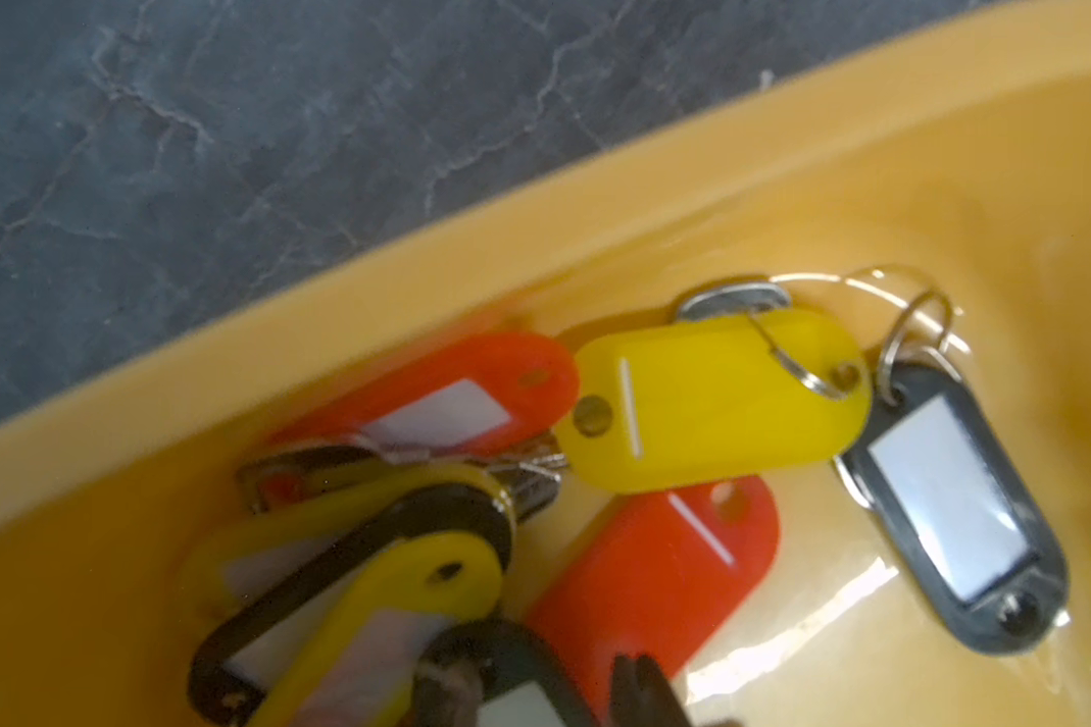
Is the black-tagged key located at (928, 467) narrow enough to fit between fingers with a 11mm opening? Write 1 for yes and 0 for no.
Answer: 0
To bring the red tag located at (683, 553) to the black-tagged key, is the motion to the right or to the left in the image?
Answer: right
